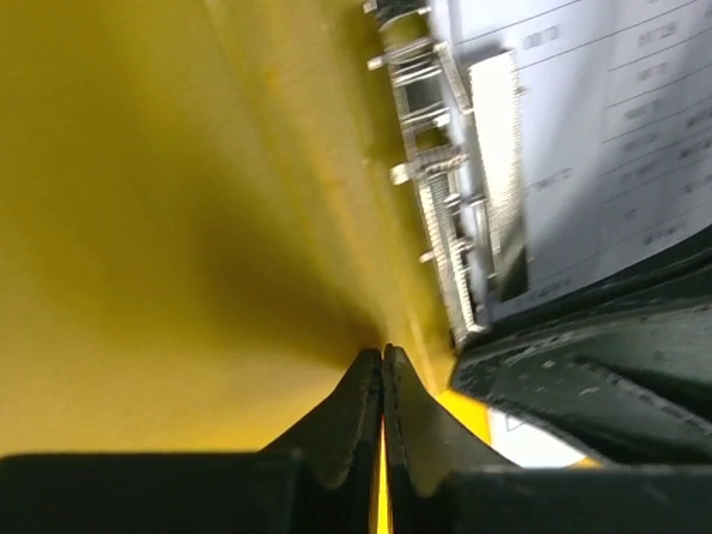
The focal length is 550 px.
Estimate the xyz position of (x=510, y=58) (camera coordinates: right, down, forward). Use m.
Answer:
(0.033, -0.044, 0.116)

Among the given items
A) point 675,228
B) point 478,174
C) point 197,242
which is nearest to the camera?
point 197,242

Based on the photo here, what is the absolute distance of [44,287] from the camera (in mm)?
98

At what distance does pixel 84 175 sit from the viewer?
9.2 cm

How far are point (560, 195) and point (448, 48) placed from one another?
5.4cm

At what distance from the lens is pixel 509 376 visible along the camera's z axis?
14.7 centimetres

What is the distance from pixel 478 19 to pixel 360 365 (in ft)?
0.25

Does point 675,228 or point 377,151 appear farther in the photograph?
point 675,228

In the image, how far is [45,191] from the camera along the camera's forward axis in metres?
0.09

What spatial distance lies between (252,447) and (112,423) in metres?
0.04

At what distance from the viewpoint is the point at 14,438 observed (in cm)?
11.0

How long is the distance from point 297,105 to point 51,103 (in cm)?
4.0

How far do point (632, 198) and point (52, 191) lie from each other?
0.467 ft

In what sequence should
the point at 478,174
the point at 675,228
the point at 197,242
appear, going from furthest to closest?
the point at 675,228, the point at 478,174, the point at 197,242

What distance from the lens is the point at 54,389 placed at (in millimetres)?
108

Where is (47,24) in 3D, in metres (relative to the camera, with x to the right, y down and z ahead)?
(-0.044, -0.034, 0.080)

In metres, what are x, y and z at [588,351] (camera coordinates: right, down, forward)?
(0.059, 0.021, 0.136)

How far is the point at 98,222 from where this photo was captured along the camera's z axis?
0.317 ft

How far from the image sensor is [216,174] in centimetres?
10.2

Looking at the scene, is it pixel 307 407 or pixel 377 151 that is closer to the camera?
pixel 377 151

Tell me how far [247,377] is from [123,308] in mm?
34

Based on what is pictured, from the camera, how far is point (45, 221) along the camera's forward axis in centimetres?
9.3
